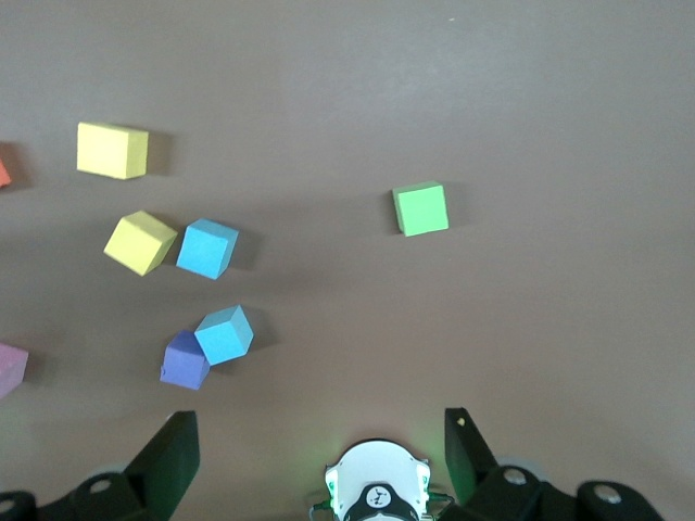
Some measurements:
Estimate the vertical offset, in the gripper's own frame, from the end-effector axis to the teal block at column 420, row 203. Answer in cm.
Up: 9.1 centimetres
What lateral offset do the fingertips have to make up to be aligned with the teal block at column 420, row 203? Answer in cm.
Right: 10.8 centimetres
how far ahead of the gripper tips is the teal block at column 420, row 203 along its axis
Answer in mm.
402 millimetres
